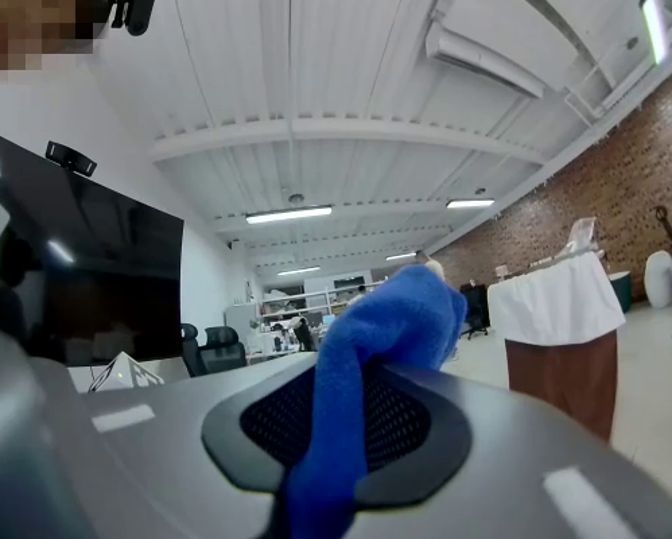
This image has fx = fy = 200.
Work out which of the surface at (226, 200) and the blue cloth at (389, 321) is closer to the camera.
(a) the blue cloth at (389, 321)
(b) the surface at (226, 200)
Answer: (a)
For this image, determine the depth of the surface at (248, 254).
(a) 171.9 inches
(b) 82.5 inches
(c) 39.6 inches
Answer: (a)
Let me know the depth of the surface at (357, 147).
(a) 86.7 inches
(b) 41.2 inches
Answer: (a)
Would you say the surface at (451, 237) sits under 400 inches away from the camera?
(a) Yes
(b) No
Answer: (a)
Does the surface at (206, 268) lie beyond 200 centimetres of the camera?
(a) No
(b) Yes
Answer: (b)
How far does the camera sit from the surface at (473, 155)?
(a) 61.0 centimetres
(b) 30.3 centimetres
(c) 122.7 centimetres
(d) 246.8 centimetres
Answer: (d)
